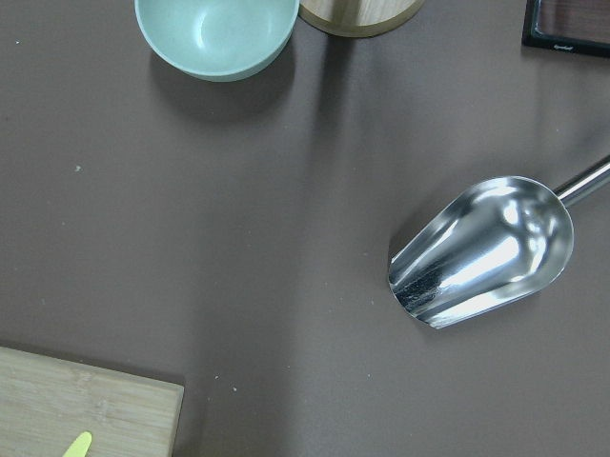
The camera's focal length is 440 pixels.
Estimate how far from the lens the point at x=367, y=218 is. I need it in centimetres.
39.1

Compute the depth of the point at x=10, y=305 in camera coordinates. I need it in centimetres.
39.9

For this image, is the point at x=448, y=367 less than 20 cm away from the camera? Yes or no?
no

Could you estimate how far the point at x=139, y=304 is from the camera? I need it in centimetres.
39.4

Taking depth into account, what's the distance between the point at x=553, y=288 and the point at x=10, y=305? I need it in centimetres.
48.3

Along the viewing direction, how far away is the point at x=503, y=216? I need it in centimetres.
36.1

